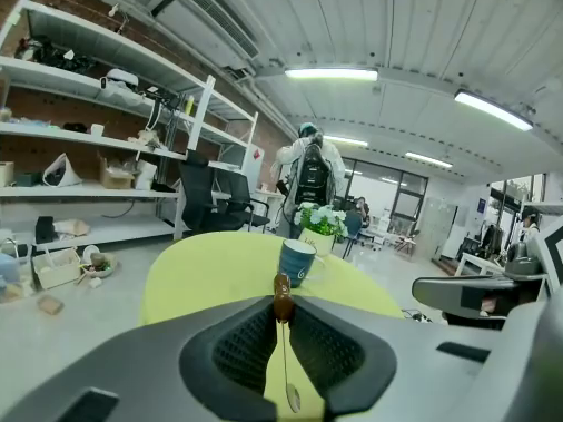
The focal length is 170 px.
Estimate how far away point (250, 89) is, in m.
2.787
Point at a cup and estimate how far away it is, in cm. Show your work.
Location: (298, 261)
Edge pixels: (279, 257), (309, 269)
Size in the image = sqrt((309 - 279)^2 + (269 - 257)^2) = 32 px
Real size: about 7.2 cm
Depth = focal length * real size / size in the image = 170 * 7.2 / 32 = 38.2 cm
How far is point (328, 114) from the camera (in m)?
3.824
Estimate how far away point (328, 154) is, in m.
1.388
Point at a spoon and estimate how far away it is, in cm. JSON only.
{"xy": [285, 360], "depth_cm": 19.9}
